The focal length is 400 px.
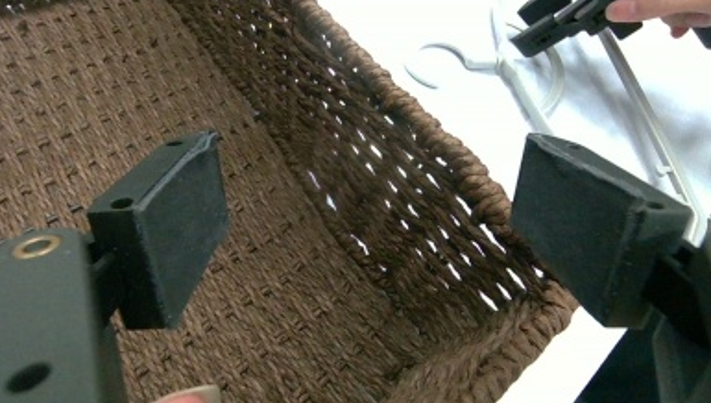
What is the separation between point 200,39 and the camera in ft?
0.976

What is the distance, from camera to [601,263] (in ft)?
0.267

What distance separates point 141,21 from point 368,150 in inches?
9.38

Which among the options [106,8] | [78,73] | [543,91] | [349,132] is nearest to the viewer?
[349,132]

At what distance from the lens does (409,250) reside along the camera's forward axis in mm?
189

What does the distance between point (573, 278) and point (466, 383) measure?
0.144 ft

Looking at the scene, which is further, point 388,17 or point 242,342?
point 388,17

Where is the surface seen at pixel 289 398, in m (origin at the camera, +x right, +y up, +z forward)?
(-0.032, -0.095, 0.193)

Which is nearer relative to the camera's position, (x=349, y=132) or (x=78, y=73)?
(x=349, y=132)

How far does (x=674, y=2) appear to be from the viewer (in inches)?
10.60

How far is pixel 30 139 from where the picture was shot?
0.772 ft

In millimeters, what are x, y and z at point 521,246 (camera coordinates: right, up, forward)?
(53, -14, 128)

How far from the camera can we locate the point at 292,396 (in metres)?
0.194

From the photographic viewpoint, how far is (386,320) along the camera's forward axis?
0.221m

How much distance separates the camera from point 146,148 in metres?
0.247

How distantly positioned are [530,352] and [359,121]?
10.9cm

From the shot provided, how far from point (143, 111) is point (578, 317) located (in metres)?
0.306

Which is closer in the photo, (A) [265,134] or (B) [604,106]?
(A) [265,134]

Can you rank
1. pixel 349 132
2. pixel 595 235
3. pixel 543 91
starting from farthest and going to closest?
pixel 543 91 → pixel 349 132 → pixel 595 235

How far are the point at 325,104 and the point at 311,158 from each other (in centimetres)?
4.9

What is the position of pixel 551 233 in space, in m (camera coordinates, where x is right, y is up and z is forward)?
(0.046, -0.008, 0.095)

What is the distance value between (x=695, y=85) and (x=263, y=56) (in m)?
0.422

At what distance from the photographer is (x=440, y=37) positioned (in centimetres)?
36.0
